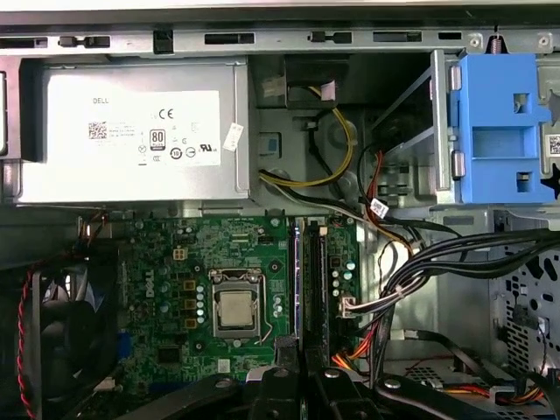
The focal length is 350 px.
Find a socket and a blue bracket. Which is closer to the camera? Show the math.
Socket: at (237, 311), depth ≈ 32.8 cm
Blue bracket: at (495, 122), depth ≈ 18.4 cm
Comparison: 18.4 < 32.8
Closer: blue bracket
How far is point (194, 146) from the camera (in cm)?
19.5
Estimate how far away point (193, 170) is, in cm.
19.5
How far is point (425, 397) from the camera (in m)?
0.094
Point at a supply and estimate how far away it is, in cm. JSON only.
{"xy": [131, 131], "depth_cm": 19.5}
